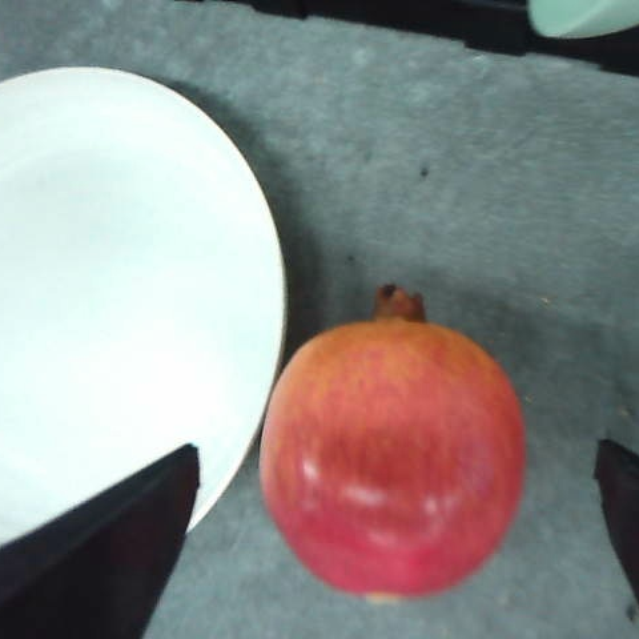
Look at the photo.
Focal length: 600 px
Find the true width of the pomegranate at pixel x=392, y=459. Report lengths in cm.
Roughly 7.3 centimetres
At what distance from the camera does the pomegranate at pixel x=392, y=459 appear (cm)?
Roughly 14.4 centimetres
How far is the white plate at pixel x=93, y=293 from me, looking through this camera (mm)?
Roughly 248 millimetres
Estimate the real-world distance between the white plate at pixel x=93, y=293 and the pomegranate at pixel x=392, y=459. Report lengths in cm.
Roughly 16.7 centimetres
